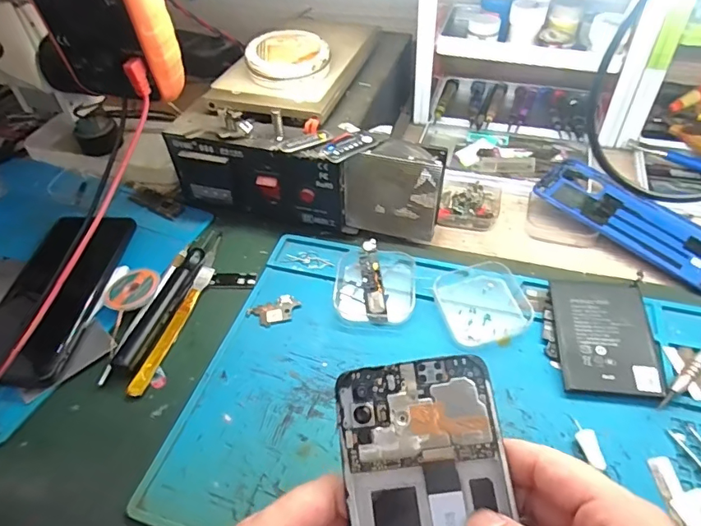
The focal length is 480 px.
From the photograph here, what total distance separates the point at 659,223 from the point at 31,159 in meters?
0.640

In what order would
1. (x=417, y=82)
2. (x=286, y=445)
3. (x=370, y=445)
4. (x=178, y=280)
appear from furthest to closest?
(x=417, y=82) > (x=178, y=280) > (x=286, y=445) > (x=370, y=445)

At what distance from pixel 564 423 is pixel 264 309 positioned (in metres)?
0.228

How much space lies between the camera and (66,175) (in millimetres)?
488

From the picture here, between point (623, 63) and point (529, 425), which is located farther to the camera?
point (623, 63)

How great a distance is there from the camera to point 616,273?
0.395 meters

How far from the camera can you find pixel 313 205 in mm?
408

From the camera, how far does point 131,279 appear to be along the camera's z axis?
1.296ft

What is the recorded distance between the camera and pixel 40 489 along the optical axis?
0.985ft

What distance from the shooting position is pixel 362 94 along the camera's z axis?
1.459 ft

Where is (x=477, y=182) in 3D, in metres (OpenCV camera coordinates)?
(0.124, -0.079, 0.469)

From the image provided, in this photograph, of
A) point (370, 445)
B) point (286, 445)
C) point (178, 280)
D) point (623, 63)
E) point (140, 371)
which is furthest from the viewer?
point (623, 63)

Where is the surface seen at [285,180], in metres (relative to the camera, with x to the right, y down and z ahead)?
(-0.054, -0.069, 0.401)

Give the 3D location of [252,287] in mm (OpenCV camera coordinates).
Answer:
(-82, 20, 401)

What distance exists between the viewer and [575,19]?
48.1 cm

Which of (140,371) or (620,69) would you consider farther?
(620,69)

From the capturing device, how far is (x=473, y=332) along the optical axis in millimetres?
356

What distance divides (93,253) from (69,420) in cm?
15.5

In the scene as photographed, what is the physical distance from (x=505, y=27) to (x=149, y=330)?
44.5 centimetres

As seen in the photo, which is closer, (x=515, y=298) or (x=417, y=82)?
(x=515, y=298)

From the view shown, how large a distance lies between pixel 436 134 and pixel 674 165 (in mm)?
242

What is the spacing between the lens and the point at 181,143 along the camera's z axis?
0.411 m

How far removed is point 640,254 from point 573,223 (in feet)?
0.193
